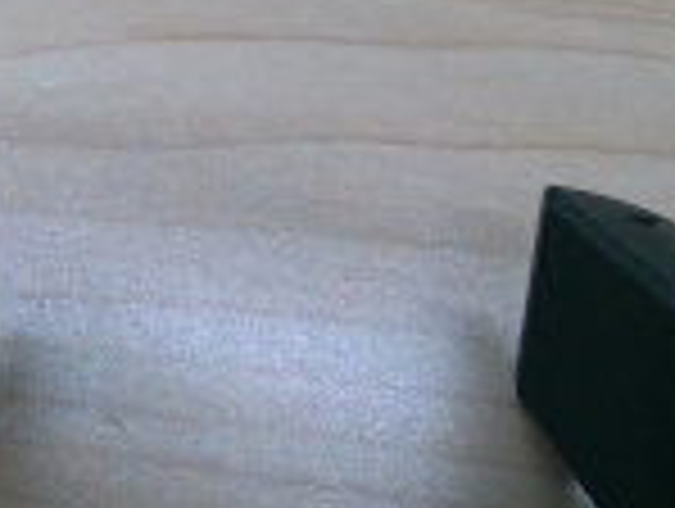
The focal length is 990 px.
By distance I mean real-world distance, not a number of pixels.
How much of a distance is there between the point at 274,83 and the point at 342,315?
33mm

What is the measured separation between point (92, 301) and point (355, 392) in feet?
0.103

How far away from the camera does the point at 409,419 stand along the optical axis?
0.362 feet

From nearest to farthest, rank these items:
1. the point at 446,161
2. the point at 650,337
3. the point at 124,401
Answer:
the point at 650,337 → the point at 124,401 → the point at 446,161

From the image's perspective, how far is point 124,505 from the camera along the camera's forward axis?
3.98 inches

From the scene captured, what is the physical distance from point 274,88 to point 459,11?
2.9cm

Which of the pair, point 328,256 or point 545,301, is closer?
point 545,301

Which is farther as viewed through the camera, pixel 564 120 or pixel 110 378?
pixel 564 120

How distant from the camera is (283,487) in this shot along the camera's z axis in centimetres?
10.5

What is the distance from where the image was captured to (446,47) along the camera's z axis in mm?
134

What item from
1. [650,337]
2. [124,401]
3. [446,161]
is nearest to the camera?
[650,337]

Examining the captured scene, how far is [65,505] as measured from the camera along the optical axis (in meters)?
0.100

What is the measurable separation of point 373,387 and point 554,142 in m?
0.041

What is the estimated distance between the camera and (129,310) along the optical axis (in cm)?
11.1

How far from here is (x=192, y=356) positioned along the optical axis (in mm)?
110

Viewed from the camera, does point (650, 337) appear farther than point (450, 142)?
No

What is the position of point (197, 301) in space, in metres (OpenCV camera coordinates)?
(-0.016, 0.005, 0.113)

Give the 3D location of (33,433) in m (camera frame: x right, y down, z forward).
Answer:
(-0.033, 0.019, 0.103)

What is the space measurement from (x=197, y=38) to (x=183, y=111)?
12 mm

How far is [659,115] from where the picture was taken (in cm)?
13.4

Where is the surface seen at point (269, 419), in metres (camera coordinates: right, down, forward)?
(-0.008, 0.018, 0.108)

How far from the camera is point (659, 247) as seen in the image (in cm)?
8.6
